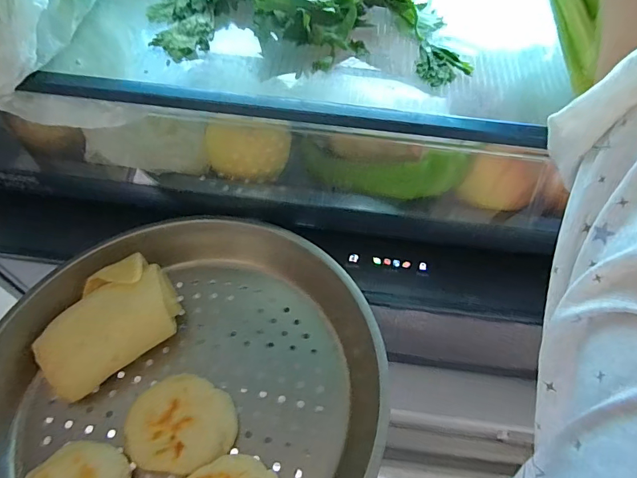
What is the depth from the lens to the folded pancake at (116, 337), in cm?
36.8
